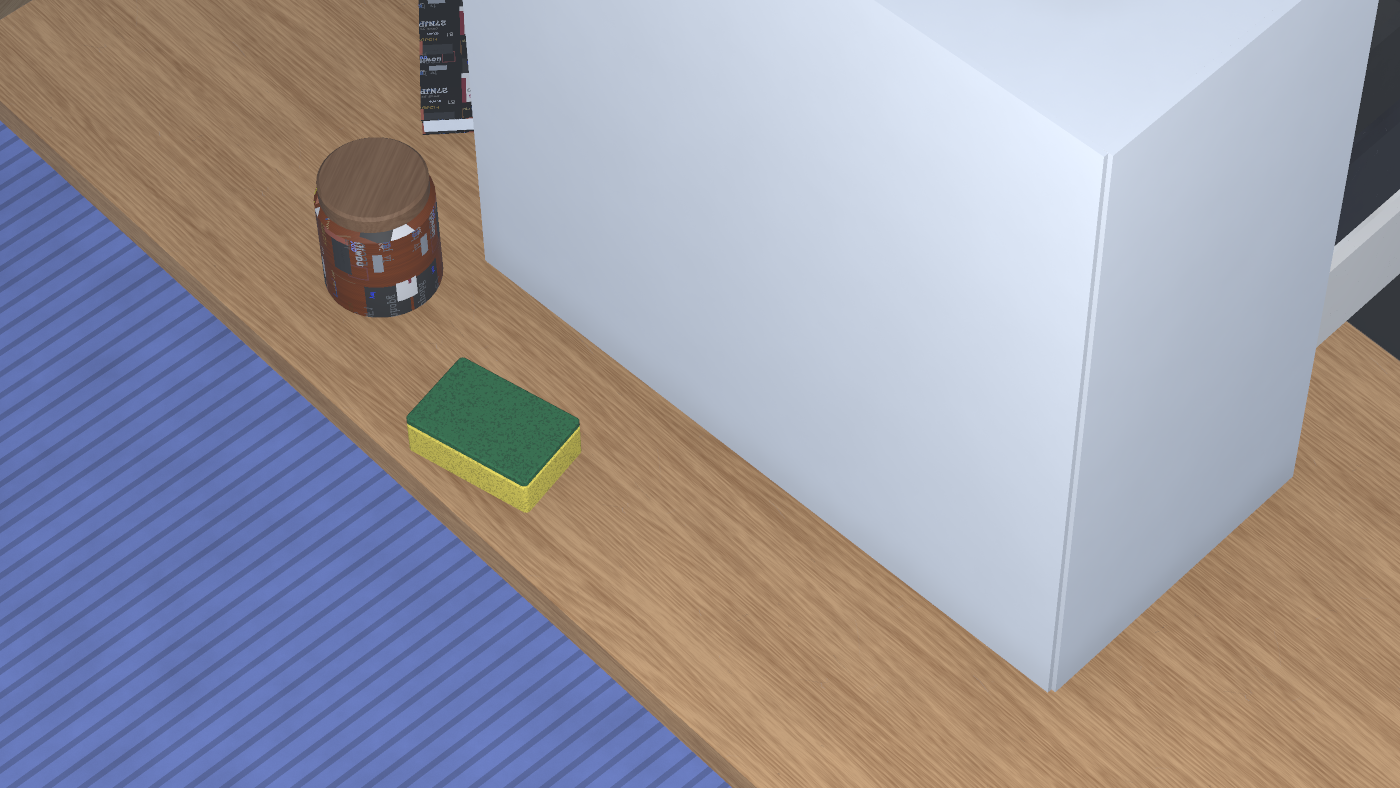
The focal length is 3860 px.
Find the depth of the jar near (378, 227). In m, please. Reply in plain English.
=> I'd say 2.54m.
Please determine how far apart pixel (1062, 624) and the jar near (378, 227) are. In m, please. Reply in plain English.
=> Around 0.53m, point to point.
In three-dimensional space, how far apart are the sponge near (494, 434) and pixel (1050, 444) in m? Reply in plain English.
=> Approximately 0.43m.
Tell me how far it is between pixel (1248, 263) and pixel (824, 453). In m, please. Reply in plain English.
=> ~0.33m
Looking at this photo, what's the depth of pixel (857, 205) in m? Reply in plain English.
=> Roughly 2.24m.
